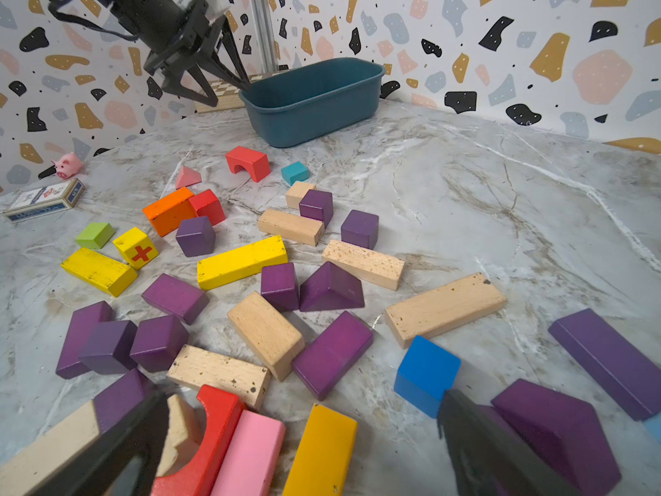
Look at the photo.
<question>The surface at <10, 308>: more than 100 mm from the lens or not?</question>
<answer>Yes</answer>
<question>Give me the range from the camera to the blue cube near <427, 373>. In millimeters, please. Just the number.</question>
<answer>178</answer>
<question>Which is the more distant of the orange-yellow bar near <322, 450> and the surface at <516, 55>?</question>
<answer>surface at <516, 55></answer>
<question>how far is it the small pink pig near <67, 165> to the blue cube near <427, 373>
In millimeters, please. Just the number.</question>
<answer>635</answer>
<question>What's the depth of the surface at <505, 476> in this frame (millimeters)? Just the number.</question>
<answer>71</answer>
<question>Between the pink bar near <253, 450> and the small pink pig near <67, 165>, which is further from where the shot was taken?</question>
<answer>small pink pig</answer>
